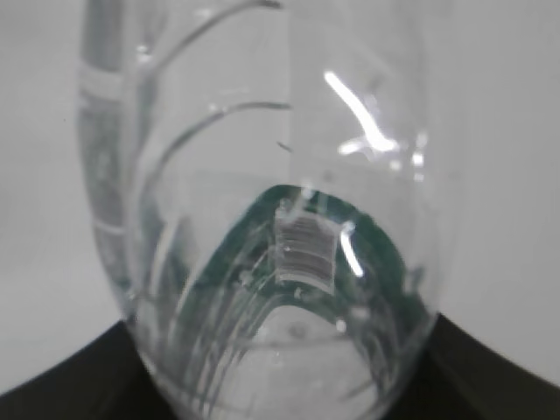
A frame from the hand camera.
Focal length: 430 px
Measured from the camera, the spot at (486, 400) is 0.061 meters away.
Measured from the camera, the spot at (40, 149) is 0.254 meters away.
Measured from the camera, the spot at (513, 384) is 0.066 meters away.
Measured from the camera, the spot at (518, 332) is 0.378 meters away.
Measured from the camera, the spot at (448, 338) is 0.082 meters away.
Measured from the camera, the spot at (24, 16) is 0.223 meters away.
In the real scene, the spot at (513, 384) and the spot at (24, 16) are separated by 0.261 meters, point to point.
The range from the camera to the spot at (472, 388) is 0.065 meters.
